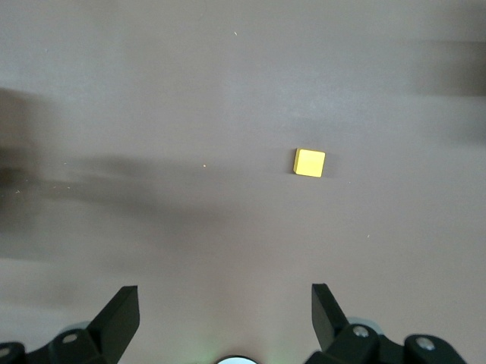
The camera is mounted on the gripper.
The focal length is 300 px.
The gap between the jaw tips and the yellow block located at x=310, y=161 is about 45 centimeters.
